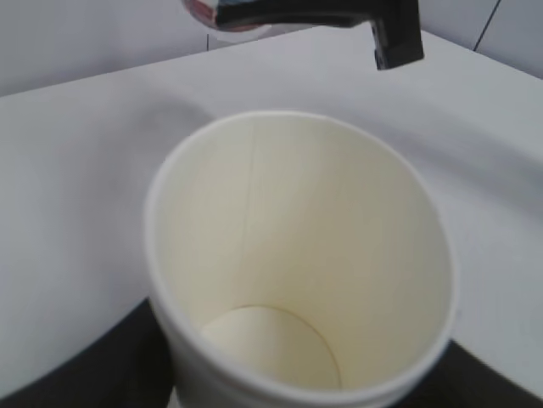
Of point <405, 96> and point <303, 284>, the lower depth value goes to point <303, 284>.
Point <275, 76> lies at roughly 452 millimetres from the camera.
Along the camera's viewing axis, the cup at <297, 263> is 145 millimetres out.
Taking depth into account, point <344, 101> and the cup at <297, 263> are 322 millimetres apart.
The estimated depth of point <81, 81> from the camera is 373 millimetres.
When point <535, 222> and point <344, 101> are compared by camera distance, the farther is point <344, 101>.
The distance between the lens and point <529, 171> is 391 millimetres.
